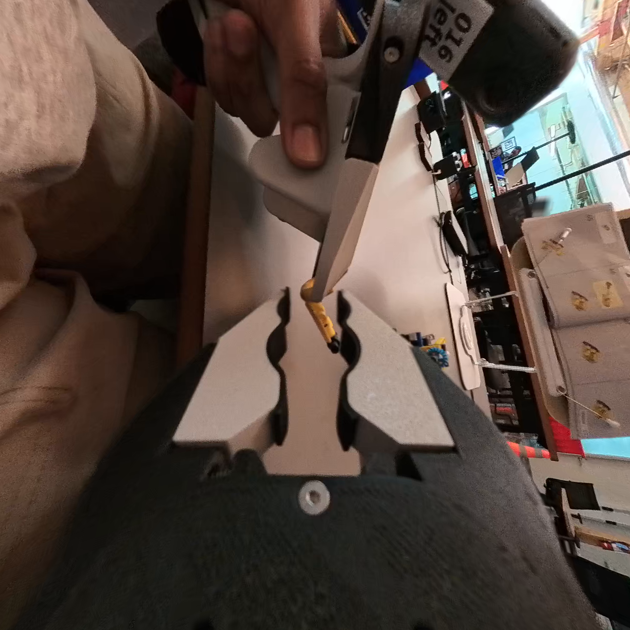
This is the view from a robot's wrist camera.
Operator: From the viewpoint of this shot, is the spot at pixel column 125, row 452 under 12 centimeters away? Return a boolean.
Robot: true
Operator: i need the depth for the spot at pixel column 591, row 342
In cm, please. Use a full sentence.
Robot: Along the camera's viewing axis, the spot at pixel column 591, row 342 is 40.9 centimeters out.
Operator: Can you measure the spot at pixel column 613, row 107 to the spot at pixel column 125, row 452 in cm? Use a full sentence.
Robot: The estimated distance from the spot at pixel column 125, row 452 to the spot at pixel column 613, row 107 is 806.2 centimeters.
Operator: please estimate depth for the spot at pixel column 613, row 107
In cm, please. Use a full sentence.
Robot: The camera sees the spot at pixel column 613, row 107 at a depth of 473.7 centimeters.
Operator: What's the z-distance of the spot at pixel column 594, row 395 from the camera in cm? Use a full sentence.
Robot: The z-distance from the camera to the spot at pixel column 594, row 395 is 40.4 centimeters.
Operator: Check whether the spot at pixel column 604, row 591 lies at a greater depth than the spot at pixel column 203, row 400. Return a boolean.
Robot: true
Operator: Let me know the depth of the spot at pixel column 188, row 614. In cm, please. Use a full sentence.
Robot: Along the camera's viewing axis, the spot at pixel column 188, row 614 is 3.8 centimeters out.
